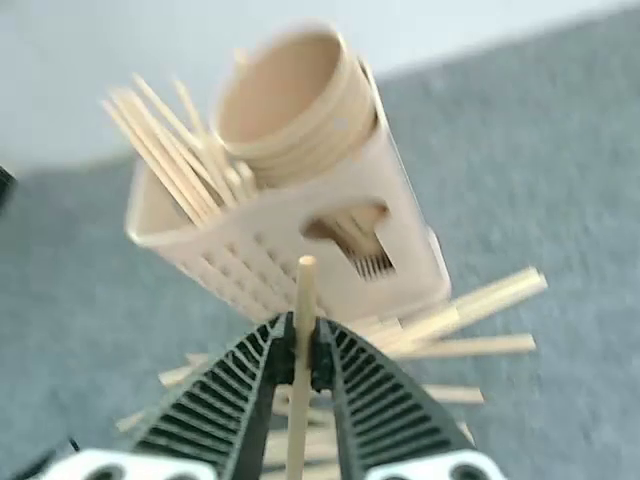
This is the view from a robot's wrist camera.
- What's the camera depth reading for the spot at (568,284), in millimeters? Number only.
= 291
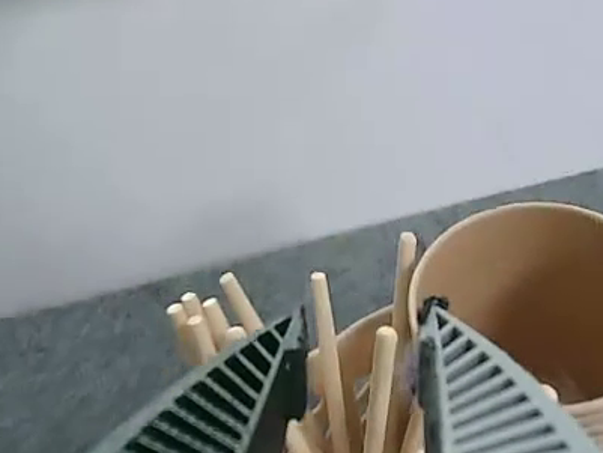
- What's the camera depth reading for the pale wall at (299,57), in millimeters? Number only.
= 412
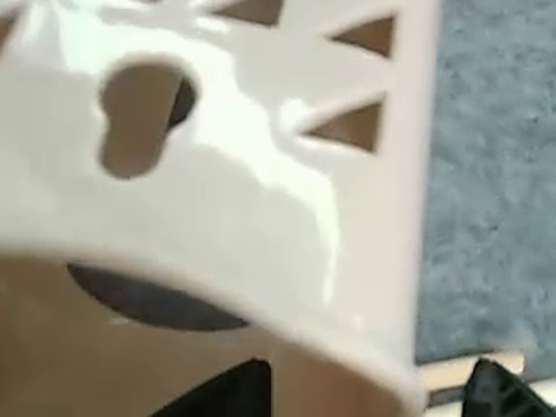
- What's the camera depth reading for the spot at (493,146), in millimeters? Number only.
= 196
